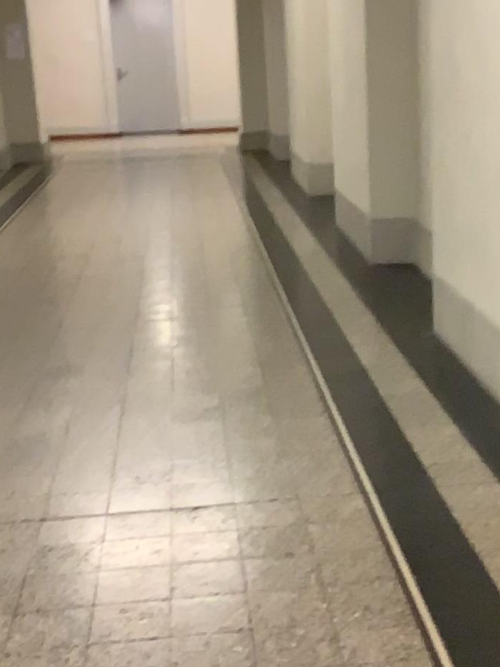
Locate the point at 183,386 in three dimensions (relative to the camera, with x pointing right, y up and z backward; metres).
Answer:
(-0.27, -0.22, -4.69)

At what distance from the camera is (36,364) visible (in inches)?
197

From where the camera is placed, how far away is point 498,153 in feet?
14.0

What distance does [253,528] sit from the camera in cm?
338

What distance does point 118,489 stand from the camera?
3702mm

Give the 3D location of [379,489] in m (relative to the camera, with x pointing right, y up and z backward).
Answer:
(0.41, -0.50, -3.62)

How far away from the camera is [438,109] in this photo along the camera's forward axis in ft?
15.9

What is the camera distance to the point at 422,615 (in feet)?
9.23

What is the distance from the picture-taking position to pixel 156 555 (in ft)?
10.6

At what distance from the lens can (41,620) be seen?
292 centimetres

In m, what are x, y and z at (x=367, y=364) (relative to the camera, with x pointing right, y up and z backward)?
(0.50, -0.13, -4.80)

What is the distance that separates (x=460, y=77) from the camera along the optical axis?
454 centimetres
